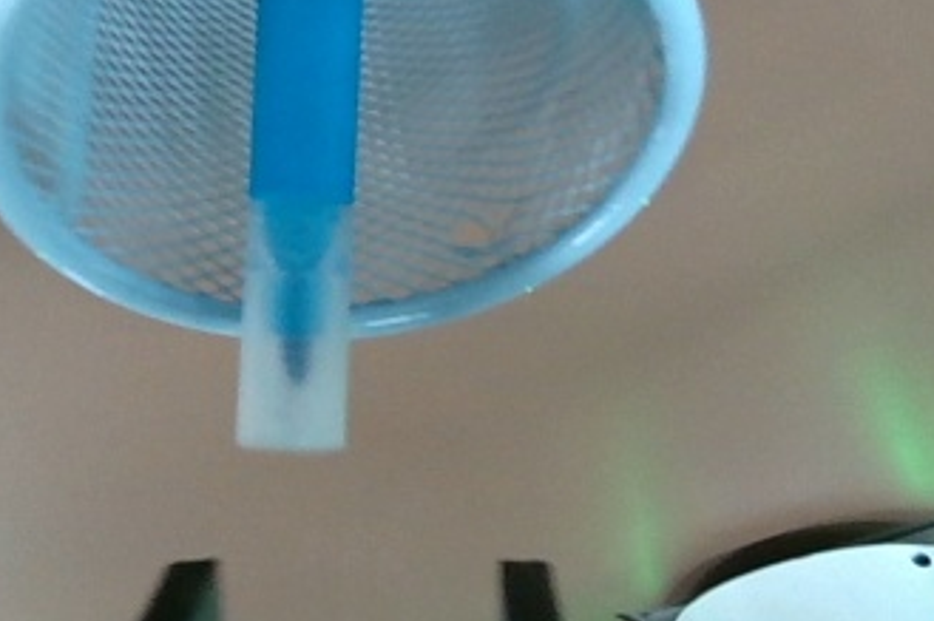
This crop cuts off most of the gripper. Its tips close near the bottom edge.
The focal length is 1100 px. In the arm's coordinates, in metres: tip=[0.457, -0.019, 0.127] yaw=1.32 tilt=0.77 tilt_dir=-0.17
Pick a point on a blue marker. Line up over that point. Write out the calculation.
Blue marker: at (310, 75)
Going straight down, the gripper lands at: (324, 30)
Offset right in the image ~ 0.000 m
Offset up in the image ~ 0.058 m (measured parallel to the ground, though from here the point appears below the landing spot)
Image right, in the arm's axes = (cos(yaw), sin(yaw)) = (cos(1.32), sin(1.32)) = (0.248, 0.969)
Image up, in the arm's axes = (-sin(yaw), cos(yaw)) = (-0.969, 0.248)
Move = offset right * image right + offset up * image up = 0.000 * (0.248, 0.969) + 0.058 * (-0.969, 0.248) = (-0.056, 0.014) m
Target = tip + move = (0.457, -0.019) + (-0.056, 0.014) = (0.401, -0.005) m
Distance to move = sqrt((-0.056)**2 + 0.014**2) = 0.058 m
Already lined up (within 0.02 m)? 0.058 >= 0.02, so no
